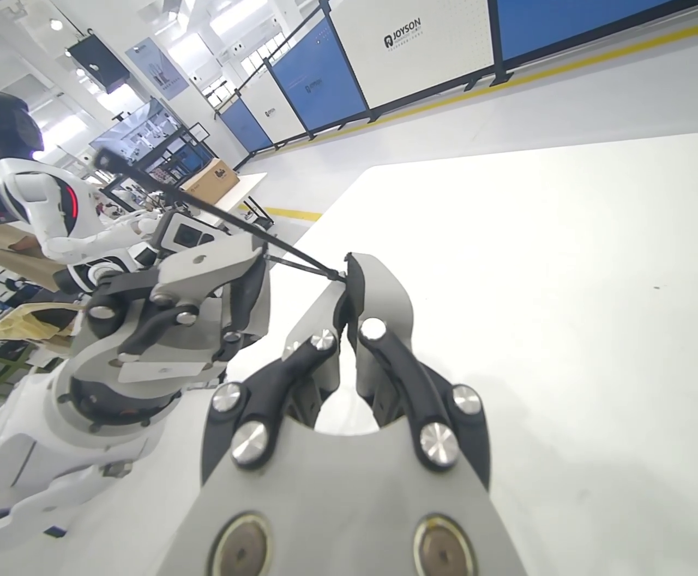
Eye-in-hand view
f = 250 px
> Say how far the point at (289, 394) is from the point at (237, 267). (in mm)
Around 68 millimeters.
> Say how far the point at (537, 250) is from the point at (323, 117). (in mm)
Around 3652 millimeters.
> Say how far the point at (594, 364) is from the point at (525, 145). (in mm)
Around 1584 millimeters.
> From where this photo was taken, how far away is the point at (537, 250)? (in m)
Around 0.278 meters.
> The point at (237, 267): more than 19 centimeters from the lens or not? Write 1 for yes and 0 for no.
0
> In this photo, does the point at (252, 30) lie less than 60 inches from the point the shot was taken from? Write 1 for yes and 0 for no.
0
